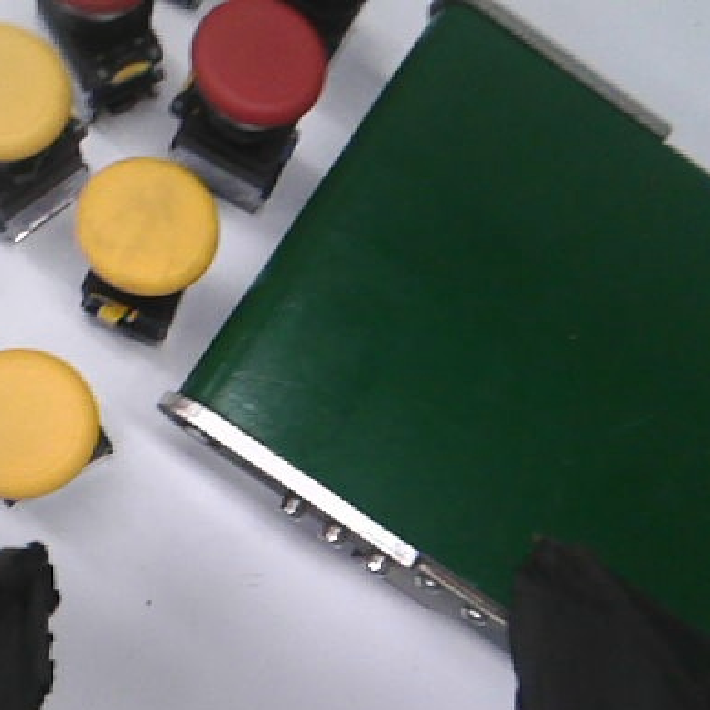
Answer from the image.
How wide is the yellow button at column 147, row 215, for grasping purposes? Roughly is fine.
The width of the yellow button at column 147, row 215 is 4 centimeters.
